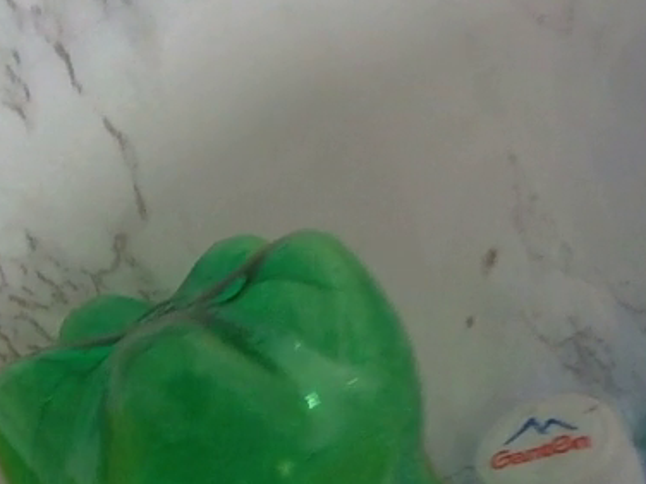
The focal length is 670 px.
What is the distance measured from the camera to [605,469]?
0.423 ft

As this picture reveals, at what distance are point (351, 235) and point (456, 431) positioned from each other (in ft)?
0.183

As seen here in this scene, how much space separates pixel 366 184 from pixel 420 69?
3.1 centimetres

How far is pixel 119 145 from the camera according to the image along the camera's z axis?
126 mm

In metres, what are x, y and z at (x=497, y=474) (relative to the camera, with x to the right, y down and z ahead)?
(0.036, 0.049, 0.139)

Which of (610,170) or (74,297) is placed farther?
(610,170)

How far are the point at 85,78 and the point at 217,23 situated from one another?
0.029 meters

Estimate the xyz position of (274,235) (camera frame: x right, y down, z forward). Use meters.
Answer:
(-0.010, -0.001, 0.141)

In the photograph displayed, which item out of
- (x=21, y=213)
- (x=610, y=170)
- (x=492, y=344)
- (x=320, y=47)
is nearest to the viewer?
(x=21, y=213)

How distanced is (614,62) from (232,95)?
0.114 meters

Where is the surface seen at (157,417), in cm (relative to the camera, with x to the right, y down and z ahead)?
(-2.1, 2.2, 8.4)

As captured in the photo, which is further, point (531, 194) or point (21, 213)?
point (531, 194)

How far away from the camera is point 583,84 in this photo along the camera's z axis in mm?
184

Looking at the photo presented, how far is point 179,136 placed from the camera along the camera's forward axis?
13.2 cm

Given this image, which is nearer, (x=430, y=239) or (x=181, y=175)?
(x=181, y=175)

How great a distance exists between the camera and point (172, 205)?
0.131 metres

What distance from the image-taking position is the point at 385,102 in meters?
0.154

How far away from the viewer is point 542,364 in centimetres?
17.6

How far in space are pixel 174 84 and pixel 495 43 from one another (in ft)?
0.275

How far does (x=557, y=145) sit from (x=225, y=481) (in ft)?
0.438

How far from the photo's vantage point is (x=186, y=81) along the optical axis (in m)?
0.133

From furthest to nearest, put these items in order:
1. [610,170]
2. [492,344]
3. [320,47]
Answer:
[610,170] → [492,344] → [320,47]

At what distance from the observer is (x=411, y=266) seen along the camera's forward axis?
157 mm
